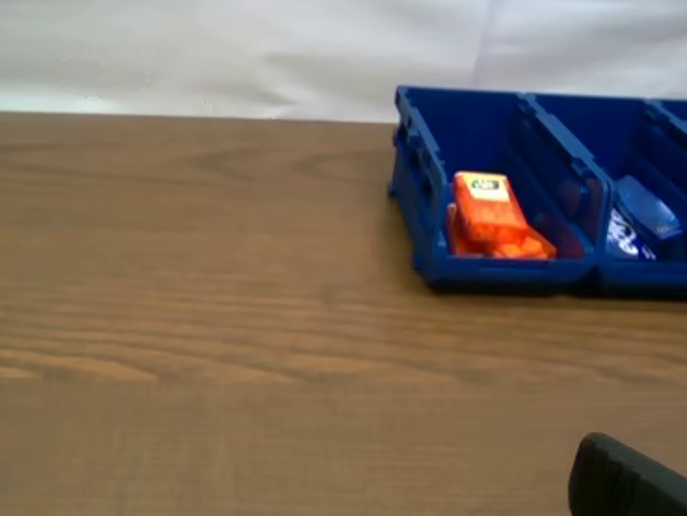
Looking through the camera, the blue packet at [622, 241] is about 39 cm away.
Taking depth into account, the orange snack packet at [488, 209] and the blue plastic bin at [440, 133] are 11 cm apart.
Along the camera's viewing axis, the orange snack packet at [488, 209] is 38 cm out.
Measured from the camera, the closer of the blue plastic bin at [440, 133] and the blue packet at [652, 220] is the blue packet.
